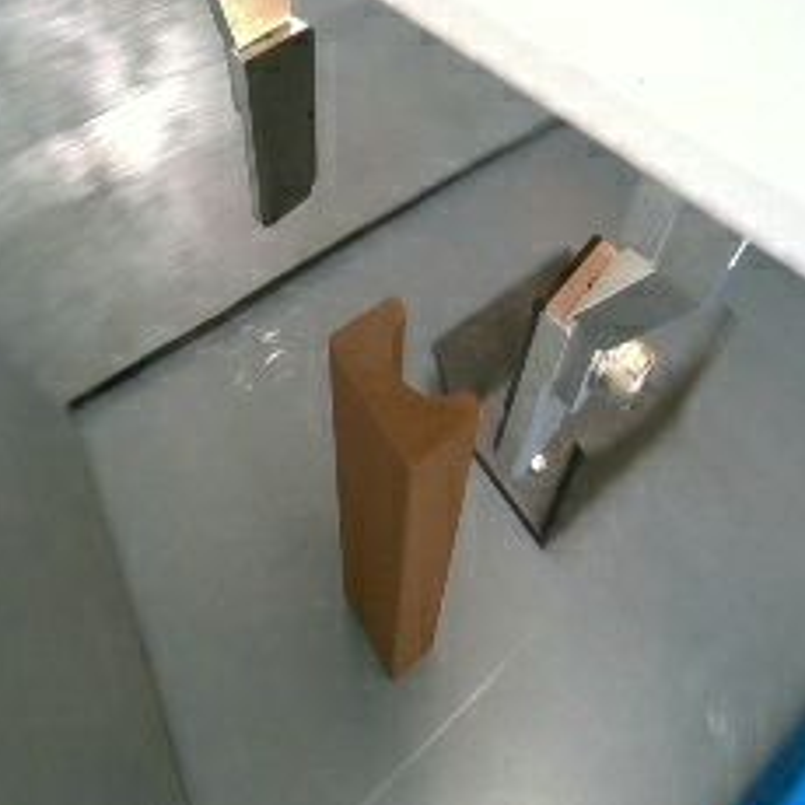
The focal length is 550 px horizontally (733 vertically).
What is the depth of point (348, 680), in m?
0.280
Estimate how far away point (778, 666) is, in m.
0.279
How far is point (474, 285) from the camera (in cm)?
41.0
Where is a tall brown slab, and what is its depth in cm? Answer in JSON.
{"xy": [404, 453], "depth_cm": 16.2}
